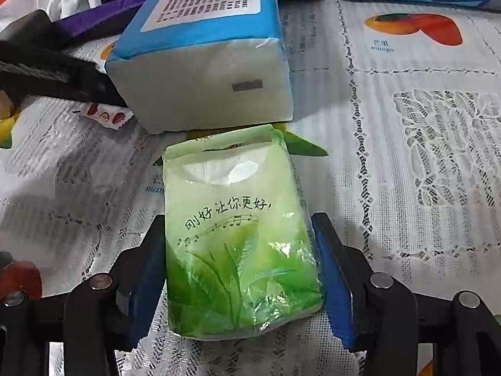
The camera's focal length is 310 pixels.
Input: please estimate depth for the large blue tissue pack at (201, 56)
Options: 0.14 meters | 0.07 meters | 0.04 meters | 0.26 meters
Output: 0.14 meters
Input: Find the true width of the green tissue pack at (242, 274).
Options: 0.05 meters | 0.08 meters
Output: 0.05 meters
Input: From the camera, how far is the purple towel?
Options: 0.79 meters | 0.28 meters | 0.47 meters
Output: 0.28 meters
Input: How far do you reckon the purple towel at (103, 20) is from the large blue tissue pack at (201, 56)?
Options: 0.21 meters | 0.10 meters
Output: 0.21 meters
